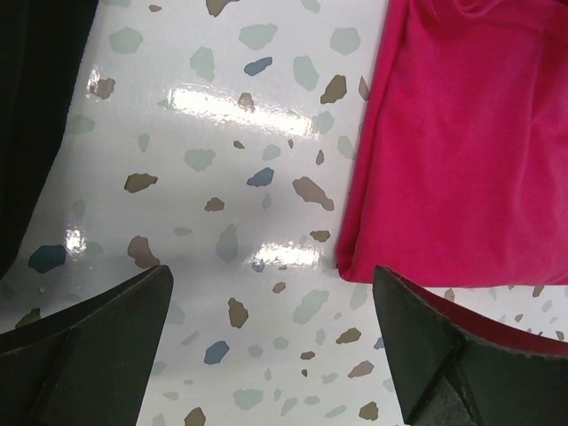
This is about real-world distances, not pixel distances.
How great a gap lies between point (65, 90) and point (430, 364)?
6.43 inches

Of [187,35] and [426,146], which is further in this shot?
[426,146]

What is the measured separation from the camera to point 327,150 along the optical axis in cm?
20.1

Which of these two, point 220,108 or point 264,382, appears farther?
point 264,382

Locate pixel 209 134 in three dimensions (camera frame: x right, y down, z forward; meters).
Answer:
(-0.040, -0.041, 0.174)

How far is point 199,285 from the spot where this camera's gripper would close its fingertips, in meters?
0.058

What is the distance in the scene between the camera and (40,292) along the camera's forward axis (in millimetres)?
159

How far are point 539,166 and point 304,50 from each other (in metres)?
0.191

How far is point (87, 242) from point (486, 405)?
167mm

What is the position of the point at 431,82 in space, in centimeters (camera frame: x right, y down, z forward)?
(8.7, -8.1, 20.9)

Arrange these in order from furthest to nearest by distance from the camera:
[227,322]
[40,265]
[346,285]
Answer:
[346,285] > [227,322] > [40,265]

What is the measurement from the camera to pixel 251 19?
6.75 inches

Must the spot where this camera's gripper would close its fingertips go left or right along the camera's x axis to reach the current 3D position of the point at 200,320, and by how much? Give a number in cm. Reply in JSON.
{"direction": "left", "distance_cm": 4.1}

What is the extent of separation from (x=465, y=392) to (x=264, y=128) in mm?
149

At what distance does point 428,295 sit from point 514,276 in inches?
7.25

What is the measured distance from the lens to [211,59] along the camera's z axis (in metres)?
0.168

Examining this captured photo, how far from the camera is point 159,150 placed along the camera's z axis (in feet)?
0.548

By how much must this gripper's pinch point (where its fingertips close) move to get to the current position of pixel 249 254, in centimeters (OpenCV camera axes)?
(-1.4, -0.3, 4.6)

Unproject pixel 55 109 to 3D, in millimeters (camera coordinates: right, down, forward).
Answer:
(-94, -43, 137)

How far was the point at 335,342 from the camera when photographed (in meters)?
0.229

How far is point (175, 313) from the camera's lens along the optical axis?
0.607ft

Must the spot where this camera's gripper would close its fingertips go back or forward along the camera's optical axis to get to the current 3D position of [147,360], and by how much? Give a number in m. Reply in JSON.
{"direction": "back", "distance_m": 0.026}

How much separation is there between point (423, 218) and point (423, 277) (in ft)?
0.124

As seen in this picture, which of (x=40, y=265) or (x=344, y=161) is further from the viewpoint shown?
(x=344, y=161)

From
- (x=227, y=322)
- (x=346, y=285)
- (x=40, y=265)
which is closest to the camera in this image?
(x=40, y=265)

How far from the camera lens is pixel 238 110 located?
0.582 feet

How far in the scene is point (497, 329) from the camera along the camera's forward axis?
0.263 feet
